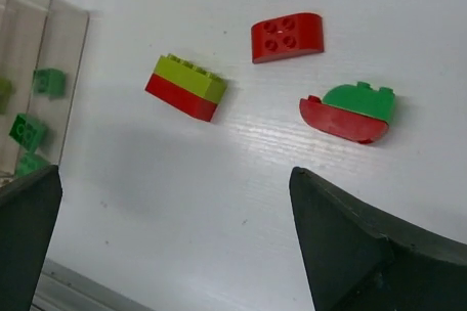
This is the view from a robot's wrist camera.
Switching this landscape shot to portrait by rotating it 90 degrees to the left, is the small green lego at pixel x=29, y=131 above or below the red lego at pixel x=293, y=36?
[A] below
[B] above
A
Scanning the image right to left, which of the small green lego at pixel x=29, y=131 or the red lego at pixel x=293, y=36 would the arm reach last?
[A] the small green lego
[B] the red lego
A
